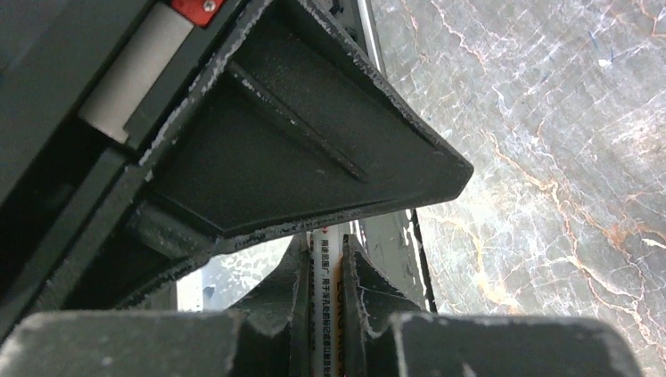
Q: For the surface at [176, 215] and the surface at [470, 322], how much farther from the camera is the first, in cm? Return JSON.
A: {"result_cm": 5.5}
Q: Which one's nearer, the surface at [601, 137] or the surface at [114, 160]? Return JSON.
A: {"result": "surface at [114, 160]"}
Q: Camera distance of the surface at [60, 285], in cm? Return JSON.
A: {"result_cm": 7.5}
